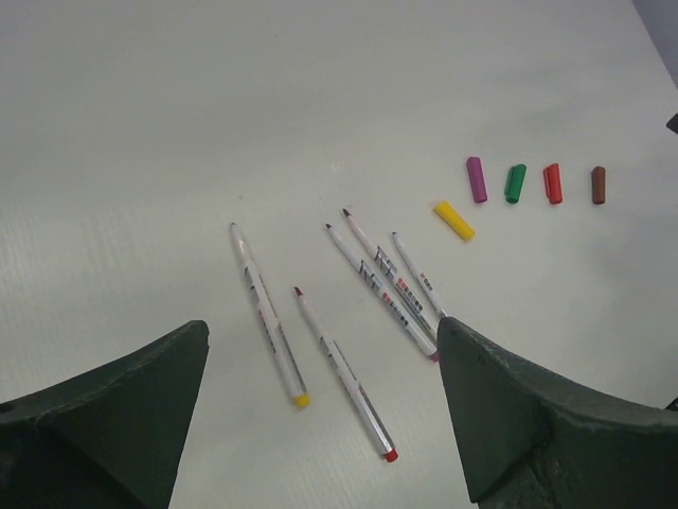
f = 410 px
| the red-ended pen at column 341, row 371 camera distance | 279 millimetres. |
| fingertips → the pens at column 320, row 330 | 137 millimetres. |
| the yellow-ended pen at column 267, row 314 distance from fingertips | 131 millimetres. |
